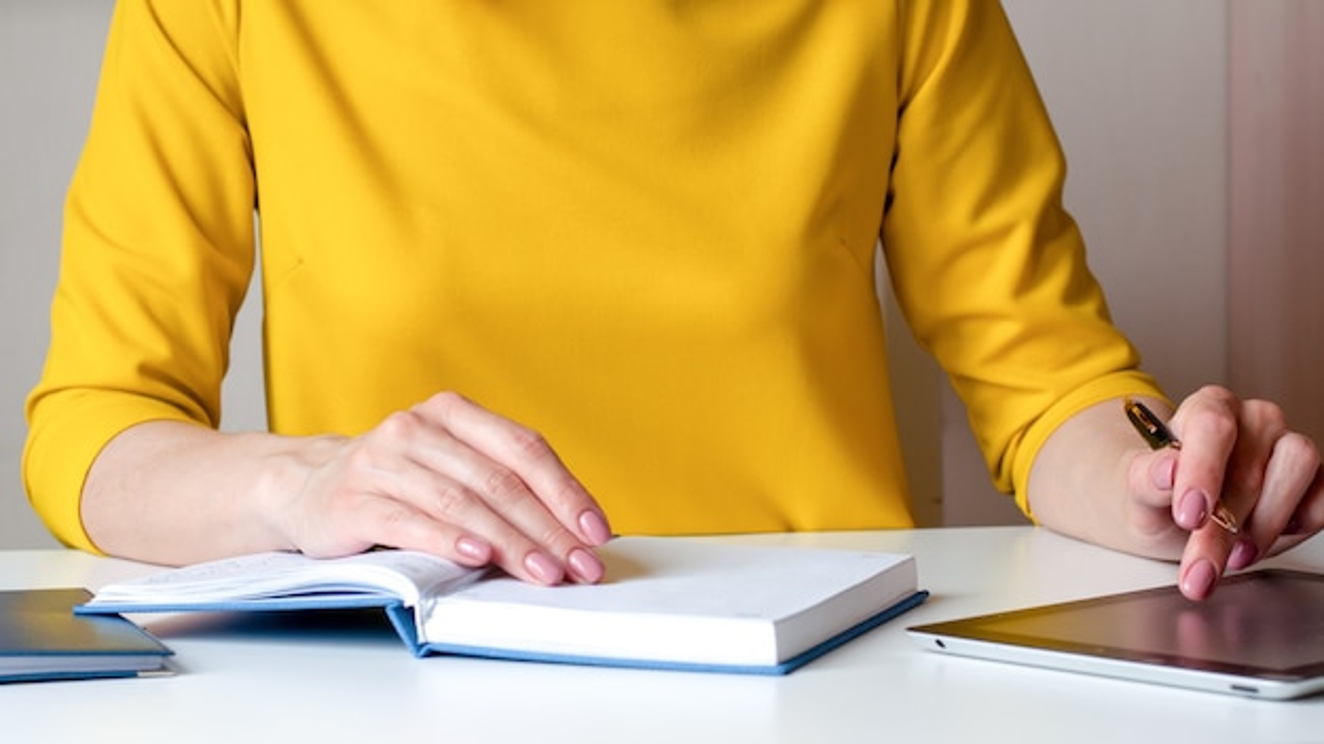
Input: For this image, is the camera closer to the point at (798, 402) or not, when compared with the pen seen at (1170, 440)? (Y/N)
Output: N
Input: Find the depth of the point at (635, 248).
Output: about 1.64 m
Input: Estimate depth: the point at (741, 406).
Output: about 1.66 m
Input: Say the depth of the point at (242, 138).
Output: about 1.68 m
